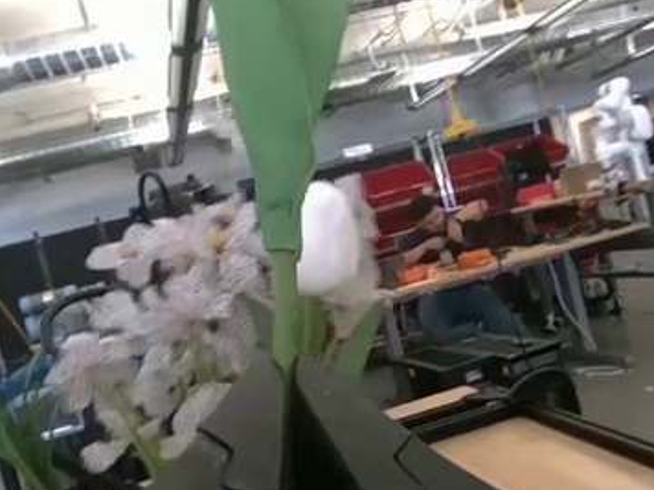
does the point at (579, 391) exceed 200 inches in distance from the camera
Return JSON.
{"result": false}

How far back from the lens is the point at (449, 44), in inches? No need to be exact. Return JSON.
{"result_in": 195}

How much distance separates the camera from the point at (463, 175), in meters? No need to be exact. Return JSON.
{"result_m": 4.68}

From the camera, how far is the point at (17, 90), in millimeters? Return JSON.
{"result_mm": 3885}

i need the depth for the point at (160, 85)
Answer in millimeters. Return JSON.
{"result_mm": 4327}

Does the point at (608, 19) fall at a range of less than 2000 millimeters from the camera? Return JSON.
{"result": false}

